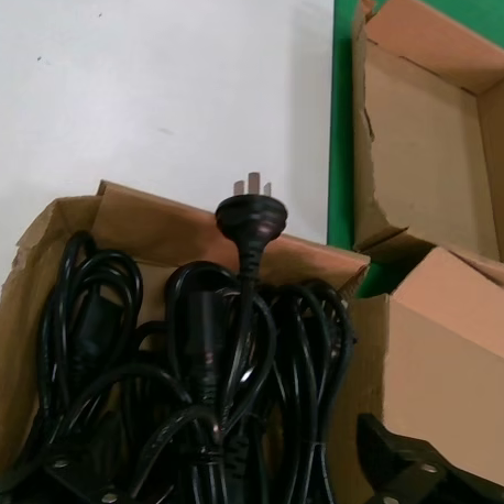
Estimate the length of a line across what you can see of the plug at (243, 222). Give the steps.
Physical span ≈ 3.2 cm
Edges: (217, 208), (274, 239)
Span in pixels = sqrt((274 - 217)^2 + (239 - 208)^2) = 65 px
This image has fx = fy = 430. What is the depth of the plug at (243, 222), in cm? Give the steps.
Depth = focal length * physical span / span in pixels = 430 * 3.2 / 65 = 21.2 cm
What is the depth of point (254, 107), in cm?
35.2
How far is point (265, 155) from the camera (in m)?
0.34
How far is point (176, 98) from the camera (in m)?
0.33
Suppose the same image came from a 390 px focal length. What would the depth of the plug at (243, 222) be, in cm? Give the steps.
Depth = focal length * physical span / span in pixels = 390 * 3.2 / 65 = 19.2 cm
